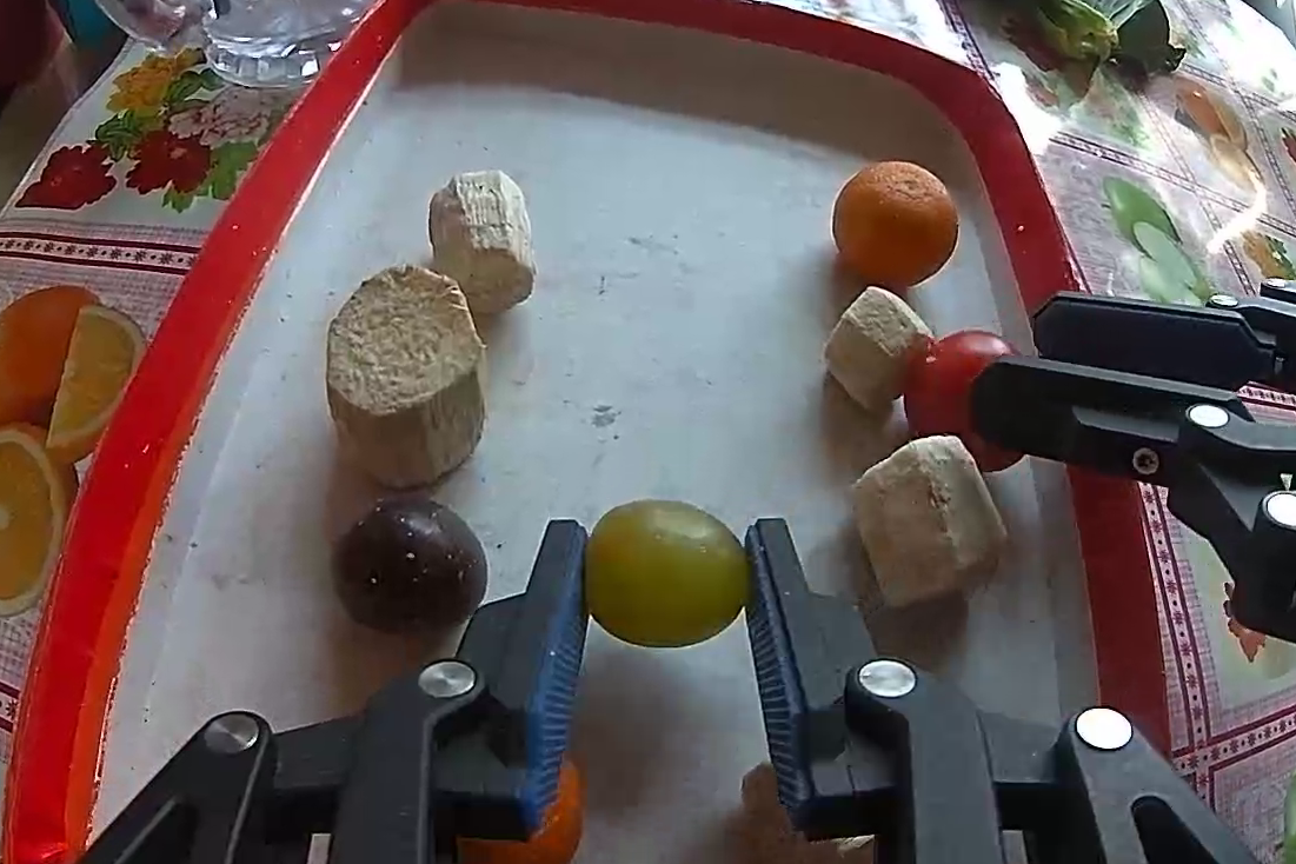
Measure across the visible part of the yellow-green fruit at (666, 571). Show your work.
Actual span ≈ 2.4 cm
Edge pixels: (666, 500), (666, 649)
Span in pixels = 649 − 500 = 149 px
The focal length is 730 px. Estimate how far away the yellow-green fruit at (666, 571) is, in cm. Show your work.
Depth = focal length × actual span / span in pixels = 730 × 2.4 / 149 = 11.8 cm
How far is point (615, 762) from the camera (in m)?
0.117
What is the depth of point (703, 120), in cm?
22.1
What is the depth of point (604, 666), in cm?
12.7
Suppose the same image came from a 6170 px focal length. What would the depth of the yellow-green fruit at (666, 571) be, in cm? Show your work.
Depth = focal length × actual span / span in pixels = 6170 × 2.4 / 149 = 99.4 cm
